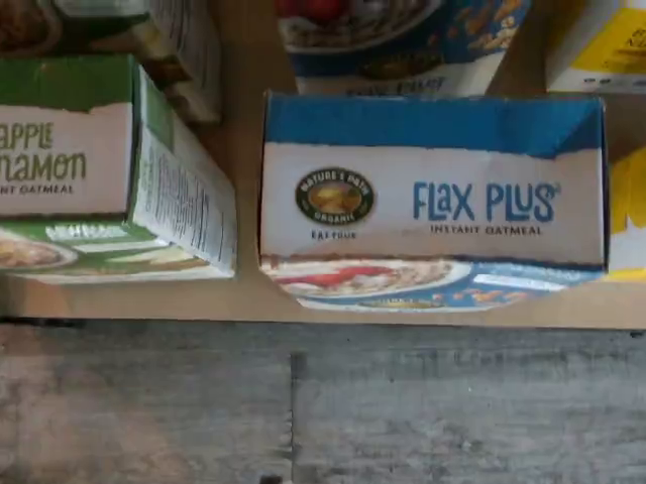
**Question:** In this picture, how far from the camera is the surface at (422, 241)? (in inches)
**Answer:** About 9 in from the camera.

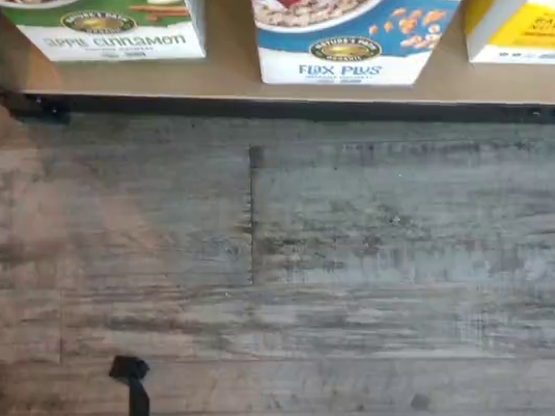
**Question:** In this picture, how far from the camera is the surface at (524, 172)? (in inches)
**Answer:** About 23 in from the camera.

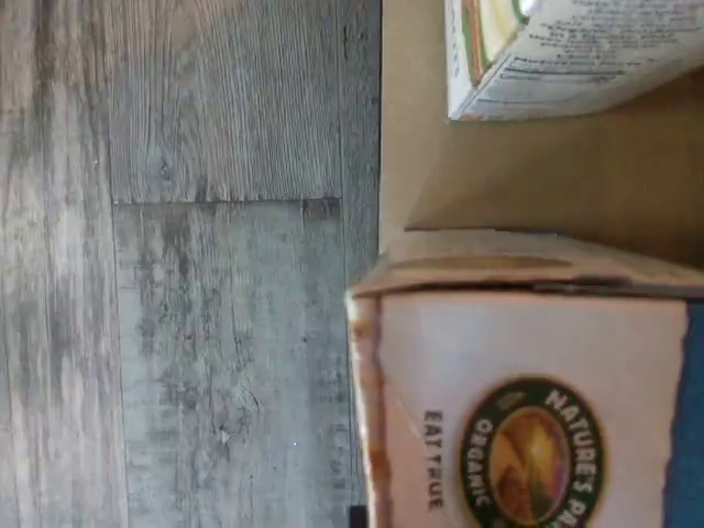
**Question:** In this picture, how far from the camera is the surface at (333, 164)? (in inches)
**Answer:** About 15 in from the camera.

